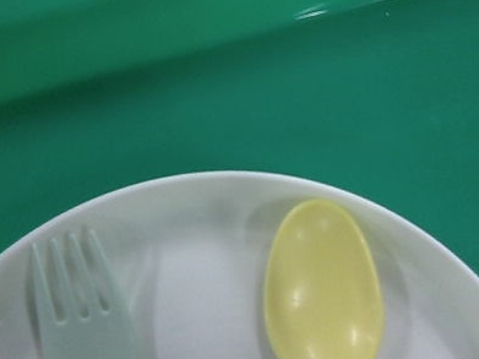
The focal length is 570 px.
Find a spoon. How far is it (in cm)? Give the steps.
Position in the image: (321, 289)
Edge pixels: (265, 317), (382, 317)
Apparent size = 382 - 265 = 117 px
True size ≈ 3.3 cm
Depth = focal length · true size / apparent size = 570 · 3.3 / 117 = 16.1 cm
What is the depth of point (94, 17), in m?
0.152
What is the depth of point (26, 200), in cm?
16.9
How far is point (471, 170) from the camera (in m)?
0.179
